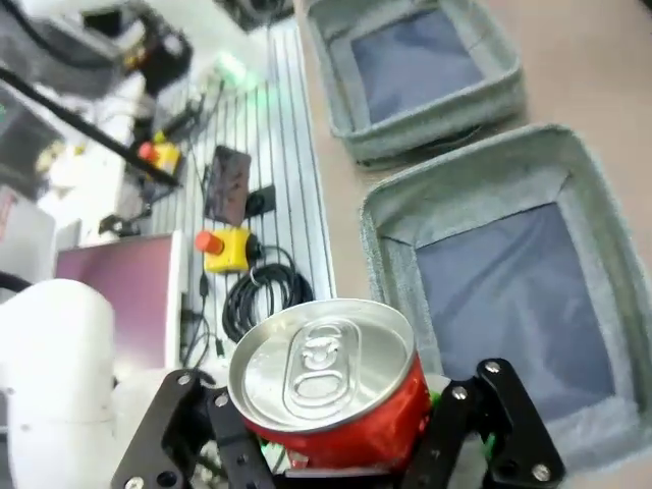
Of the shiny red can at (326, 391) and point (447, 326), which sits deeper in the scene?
point (447, 326)
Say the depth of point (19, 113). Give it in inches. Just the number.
35.7
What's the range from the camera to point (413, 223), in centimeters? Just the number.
37.6
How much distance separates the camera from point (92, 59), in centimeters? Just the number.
263.4
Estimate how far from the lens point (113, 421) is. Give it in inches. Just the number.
12.1
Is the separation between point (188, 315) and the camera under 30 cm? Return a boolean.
false
